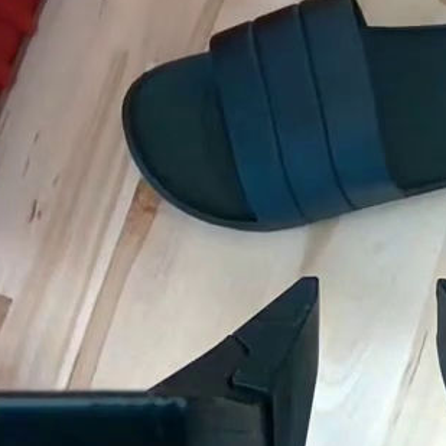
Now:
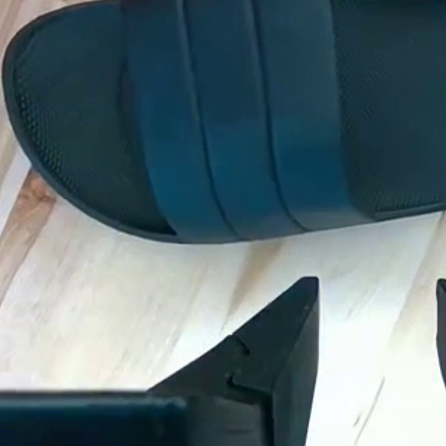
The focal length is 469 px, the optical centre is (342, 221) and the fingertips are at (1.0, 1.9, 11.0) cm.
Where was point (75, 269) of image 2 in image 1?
[175, 261]
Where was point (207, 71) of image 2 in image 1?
[277, 94]
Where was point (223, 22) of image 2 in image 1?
[285, 59]
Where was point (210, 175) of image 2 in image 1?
[284, 169]
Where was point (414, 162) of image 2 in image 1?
[433, 143]
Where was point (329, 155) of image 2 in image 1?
[372, 144]
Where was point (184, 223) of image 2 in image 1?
[265, 206]
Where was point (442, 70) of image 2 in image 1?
[445, 76]
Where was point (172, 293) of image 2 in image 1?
[252, 273]
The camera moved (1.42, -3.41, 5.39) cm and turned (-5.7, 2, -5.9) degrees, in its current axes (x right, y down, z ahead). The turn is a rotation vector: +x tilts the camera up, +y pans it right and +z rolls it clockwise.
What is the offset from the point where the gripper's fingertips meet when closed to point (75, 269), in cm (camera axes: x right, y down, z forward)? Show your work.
Same point in image 1: (175, 261)
Lens distortion: small
Corrected for the turn = (175, 261) rotated by (5.7, -2, 5.9) degrees = (156, 196)
Shift in x = 156 - 75 = 81 px
Pixels from centre = 156 - 342 = -186 px
Depth = (focal length * move right - pixels from centre * move ahead) / shift = (469 * 1.42 - (-186) * 5.39) / 81 = (665.98 - (-1002.54)) / 81 = 1668.52 / 81 = 20.6 cm
Right of the camera = (x - centre x) * depth / focal length = (75 - 342) * 20.6 / 469 = -11.7 cm
Down from the camera = (y - centre y) * depth / focal length = (269 - 221) * 20.6 / 469 = 2.1 cm
Offset = (right, down, depth) - fingertips = (-11.7, 2.1, 20.6) - (1.0, 1.9, 11.0) = (-12.7, 0.2, 9.6) cm
Would the fingertips close on that exact spot? no
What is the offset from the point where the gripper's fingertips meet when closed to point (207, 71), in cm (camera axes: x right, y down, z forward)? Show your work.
Same point in image 1: (277, 94)
Lens distortion: small
Corrected for the turn = (277, 94) rotated by (5.7, -2, 5.9) degrees = (274, 34)
Shift in x = 274 - 207 = 67 px
Pixels from centre = 274 - 342 = -68 px
Depth = (focal length * move right - pixels from centre * move ahead) / shift = (469 * 1.42 - (-68) * 5.39) / 67 = (665.98 - (-366.52)) / 67 = 1032.5 / 67 = 15.4 cm
Right of the camera = (x - centre x) * depth / focal length = (207 - 342) * 15.4 / 469 = -4.4 cm
Down from the camera = (y - centre y) * depth / focal length = (71 - 221) * 15.4 / 469 = -4.9 cm
Offset = (right, down, depth) - fingertips = (-4.4, -4.9, 15.4) - (1.0, 1.9, 11.0) = (-5.4, -6.8, 4.4) cm
Would the fingertips close on that exact spot? no
